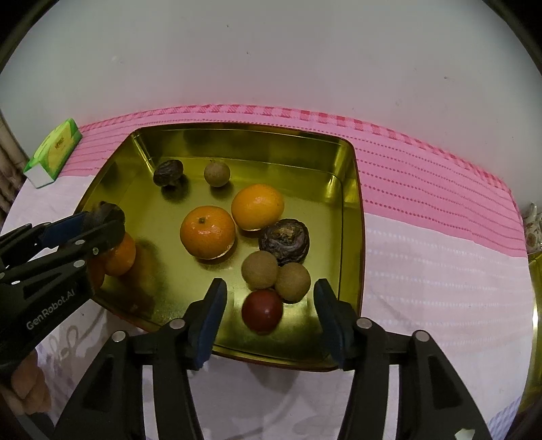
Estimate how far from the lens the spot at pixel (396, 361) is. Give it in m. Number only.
0.061
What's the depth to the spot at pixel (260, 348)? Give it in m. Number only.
0.129
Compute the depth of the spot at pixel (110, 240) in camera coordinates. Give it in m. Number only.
0.118
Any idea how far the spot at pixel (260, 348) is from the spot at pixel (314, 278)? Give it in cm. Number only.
6.6
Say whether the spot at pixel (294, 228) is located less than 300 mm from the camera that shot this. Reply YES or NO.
YES
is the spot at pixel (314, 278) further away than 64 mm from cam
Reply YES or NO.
YES
